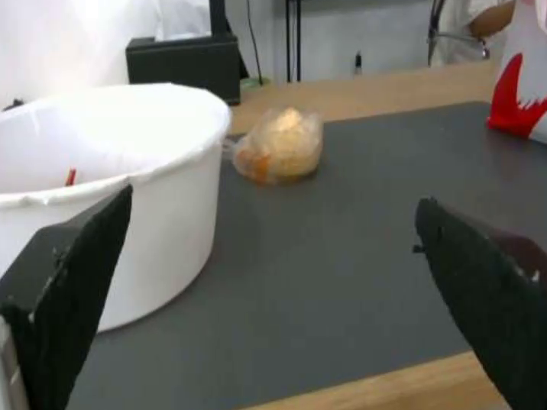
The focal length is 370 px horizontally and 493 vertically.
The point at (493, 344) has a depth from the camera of 9.4 centimetres.
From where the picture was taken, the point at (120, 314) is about 24.6 centimetres away.
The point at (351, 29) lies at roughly 331.4 centimetres from the camera.
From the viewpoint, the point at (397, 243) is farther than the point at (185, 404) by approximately 12.4 centimetres.
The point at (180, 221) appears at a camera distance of 24.8 centimetres.
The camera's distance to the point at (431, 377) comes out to 22.7 centimetres.
